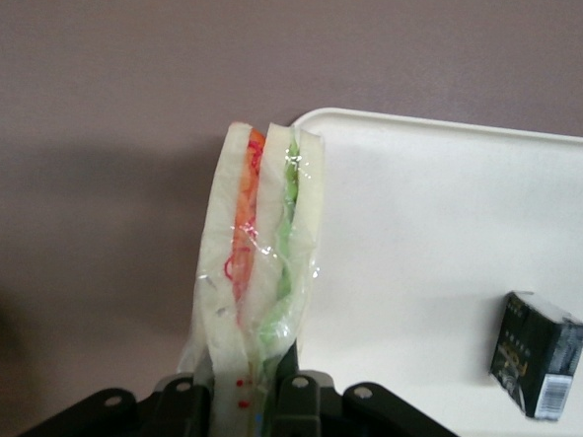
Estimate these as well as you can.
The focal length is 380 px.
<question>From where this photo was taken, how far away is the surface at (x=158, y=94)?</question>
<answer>That's 258 mm.</answer>
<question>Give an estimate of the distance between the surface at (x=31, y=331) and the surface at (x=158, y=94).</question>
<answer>Around 199 mm, point to point.</answer>
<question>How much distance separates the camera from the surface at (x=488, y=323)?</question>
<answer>Depth: 295 mm.</answer>
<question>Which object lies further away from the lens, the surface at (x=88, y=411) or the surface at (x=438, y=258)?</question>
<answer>It would be the surface at (x=438, y=258).</answer>
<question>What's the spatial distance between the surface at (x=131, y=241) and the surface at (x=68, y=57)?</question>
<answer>126 mm</answer>
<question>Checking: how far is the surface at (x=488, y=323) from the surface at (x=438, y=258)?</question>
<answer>Roughly 70 mm in a straight line.</answer>
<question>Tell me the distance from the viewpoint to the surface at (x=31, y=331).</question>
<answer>The depth is 286 mm.</answer>
